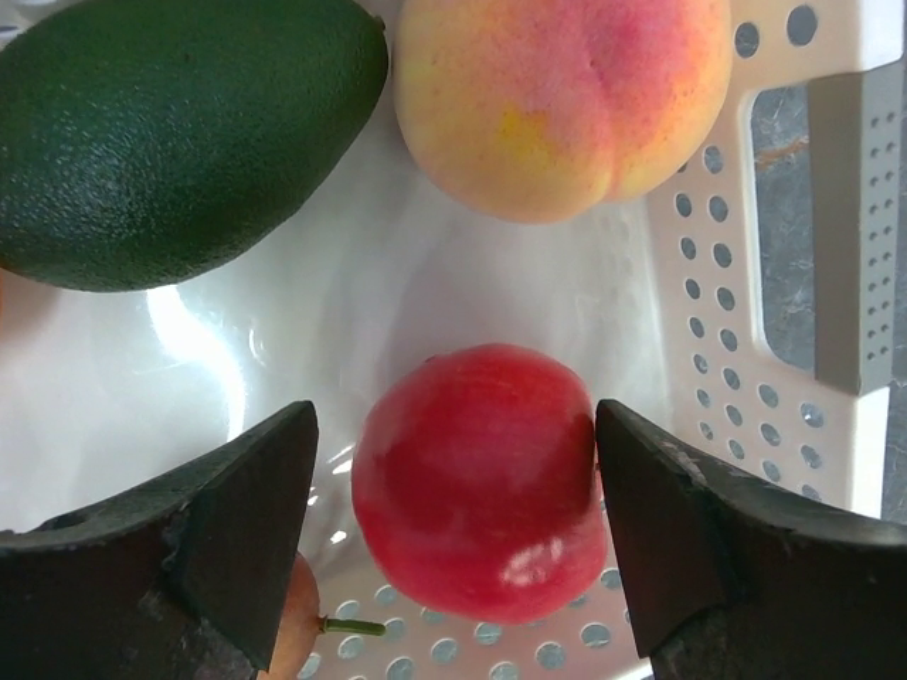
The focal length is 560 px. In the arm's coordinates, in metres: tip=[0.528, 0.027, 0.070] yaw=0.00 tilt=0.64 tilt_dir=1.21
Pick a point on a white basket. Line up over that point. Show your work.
White basket: pixel (124, 386)
Spot straight below the gripper: (453, 410)
Gap right in the image ≈ -0.095 m
Gap up in the image ≈ -0.001 m
Image right, in the arm's axes = (cos(yaw), sin(yaw)) = (cos(0.00), sin(0.00)) = (1.000, 0.000)
Image up, in the arm's axes = (-sin(yaw), cos(yaw)) = (0.000, 1.000)
Move = gap right × image right + gap up × image up = -0.095 × (1.000, 0.000) + (-0.001) × (0.000, 1.000) = (-0.095, -0.001) m
Goal = tip + move = (0.528, 0.027) + (-0.095, -0.001) = (0.433, 0.026) m
Length of the move = √((-0.095)² + (-0.001)²) = 0.095 m
Already lined up (within 0.02 m)? 0.095 ≥ 0.02, so no
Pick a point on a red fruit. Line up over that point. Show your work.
Red fruit: pixel (476, 499)
Spot straight below the gripper: (453, 410)
Gap right in the image ≈ -0.002 m
Gap up in the image ≈ -0.008 m
Image right, in the arm's axes = (cos(yaw), sin(yaw)) = (cos(0.00), sin(0.00)) = (1.000, 0.000)
Image up, in the arm's axes = (-sin(yaw), cos(yaw)) = (0.000, 1.000)
Move = gap right × image right + gap up × image up = -0.002 × (1.000, 0.000) + (-0.008) × (0.000, 1.000) = (-0.002, -0.008) m
Goal = tip + move = (0.528, 0.027) + (-0.002, -0.008) = (0.526, 0.019) m
Length of the move = √((-0.002)² + (-0.008)²) = 0.008 m
Already lined up (within 0.02 m)? 0.008 < 0.02, so yes
